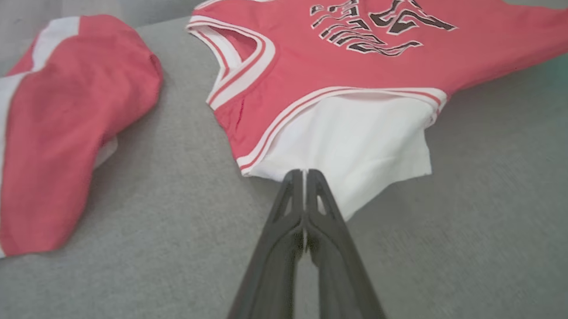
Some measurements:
Q1. Is the garment @ 350,59 further back in the scene than the point at 61,305?
Options: No | Yes
A1. Yes

Q2. Which of these two is further from the camera: the point at 160,212, the point at 61,63?
Options: the point at 61,63 | the point at 160,212
A2. the point at 61,63

Q3. quick q: the point at 20,63 under 500 millimetres from the cam?
Options: No | Yes
A3. Yes

Q4. What distance separates the point at 263,87 from the camera?
Options: 163 millimetres | 242 millimetres | 74 millimetres | 110 millimetres
A4. 242 millimetres

